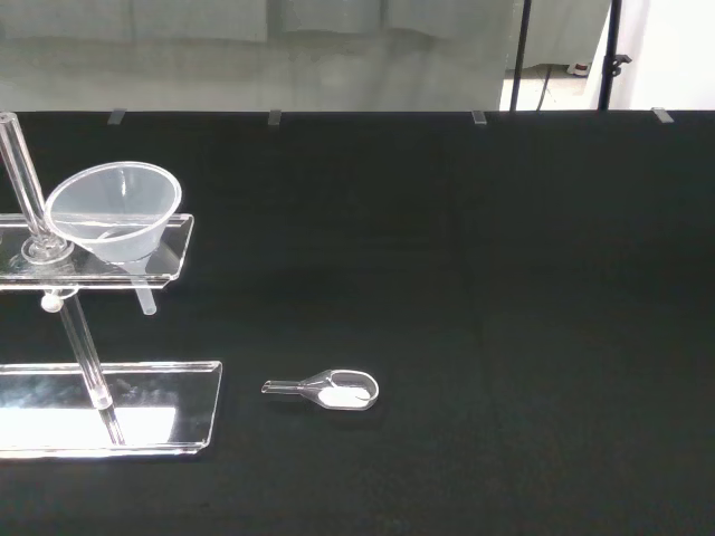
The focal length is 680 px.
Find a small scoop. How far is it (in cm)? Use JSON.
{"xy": [333, 390], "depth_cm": 62.4}
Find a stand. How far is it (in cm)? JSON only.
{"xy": [142, 408], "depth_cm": 61.3}
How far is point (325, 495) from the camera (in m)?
0.55
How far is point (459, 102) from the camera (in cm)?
131.4
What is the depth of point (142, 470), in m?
0.57
